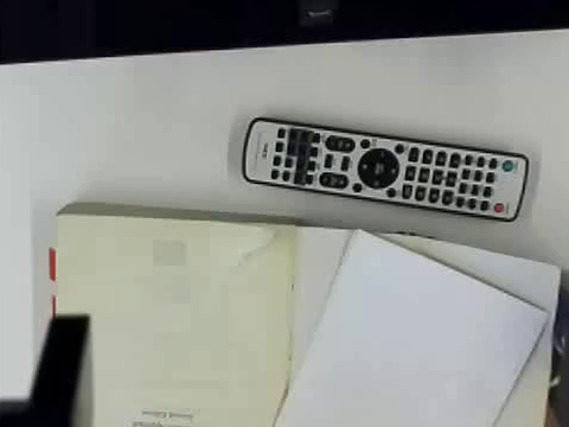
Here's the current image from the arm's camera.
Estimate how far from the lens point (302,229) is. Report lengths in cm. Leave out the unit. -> 65.1
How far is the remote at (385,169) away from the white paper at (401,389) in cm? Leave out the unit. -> 16.2
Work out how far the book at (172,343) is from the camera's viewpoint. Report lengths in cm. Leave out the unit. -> 66.5
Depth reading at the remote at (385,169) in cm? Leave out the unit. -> 66.5
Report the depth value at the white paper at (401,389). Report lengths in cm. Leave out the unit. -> 64.6
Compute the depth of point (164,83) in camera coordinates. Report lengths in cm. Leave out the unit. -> 67.8
